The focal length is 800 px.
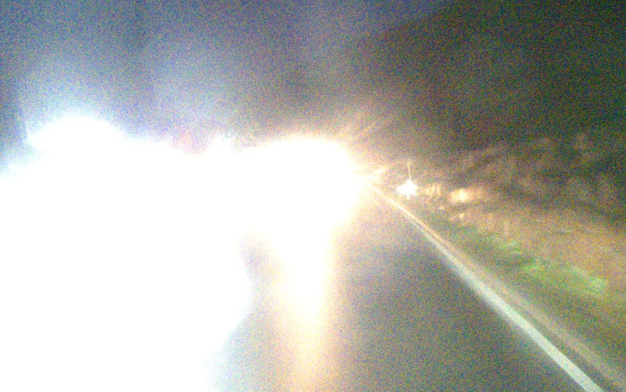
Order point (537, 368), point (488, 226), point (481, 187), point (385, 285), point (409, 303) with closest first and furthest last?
point (537, 368), point (409, 303), point (385, 285), point (488, 226), point (481, 187)

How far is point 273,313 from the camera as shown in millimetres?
8867

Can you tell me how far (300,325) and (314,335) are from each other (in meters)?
0.28

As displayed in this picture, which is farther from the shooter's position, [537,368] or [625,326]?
[625,326]

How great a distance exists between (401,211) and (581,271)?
2022cm

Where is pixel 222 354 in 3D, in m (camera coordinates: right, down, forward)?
(-0.75, 1.27, 6.84)

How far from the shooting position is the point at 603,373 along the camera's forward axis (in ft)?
20.8

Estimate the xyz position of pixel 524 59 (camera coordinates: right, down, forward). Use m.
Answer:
(9.35, -5.75, 34.54)

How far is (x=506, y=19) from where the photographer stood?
56.5m

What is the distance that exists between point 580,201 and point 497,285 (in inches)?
70.8

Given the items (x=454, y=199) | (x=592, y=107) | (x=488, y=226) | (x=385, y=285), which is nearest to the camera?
(x=385, y=285)

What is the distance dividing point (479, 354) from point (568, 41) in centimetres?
2163

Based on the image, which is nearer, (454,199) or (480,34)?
(454,199)

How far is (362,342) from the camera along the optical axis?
7.25 m

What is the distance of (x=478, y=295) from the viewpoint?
988cm

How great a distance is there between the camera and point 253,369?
20.9 ft

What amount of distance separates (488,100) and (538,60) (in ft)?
51.5

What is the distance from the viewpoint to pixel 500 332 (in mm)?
7759

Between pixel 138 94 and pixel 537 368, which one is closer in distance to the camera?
pixel 537 368

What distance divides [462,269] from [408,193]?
25480mm

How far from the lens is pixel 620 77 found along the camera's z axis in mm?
21724

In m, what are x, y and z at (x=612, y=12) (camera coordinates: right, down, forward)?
(8.89, -5.17, 22.87)

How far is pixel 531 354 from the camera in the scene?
6760 mm
